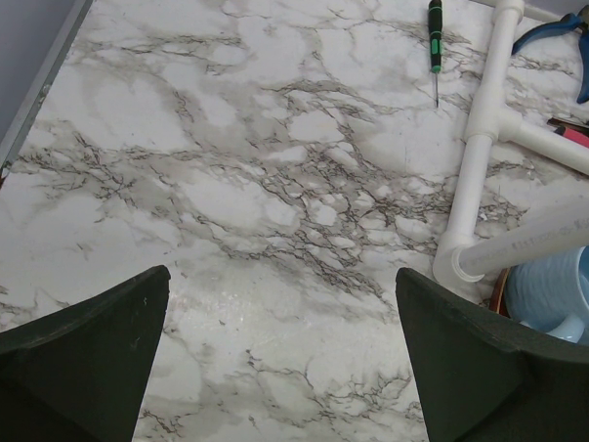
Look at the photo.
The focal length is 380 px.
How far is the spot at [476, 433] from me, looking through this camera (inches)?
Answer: About 3.2 inches.
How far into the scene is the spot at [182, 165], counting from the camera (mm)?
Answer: About 375 millimeters.
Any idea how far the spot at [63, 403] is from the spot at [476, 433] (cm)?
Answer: About 9.1 centimeters.
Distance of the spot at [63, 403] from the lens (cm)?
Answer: About 8.3 centimeters.
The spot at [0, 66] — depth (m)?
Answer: About 0.369 meters.
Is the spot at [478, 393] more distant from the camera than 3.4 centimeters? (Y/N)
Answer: Y.
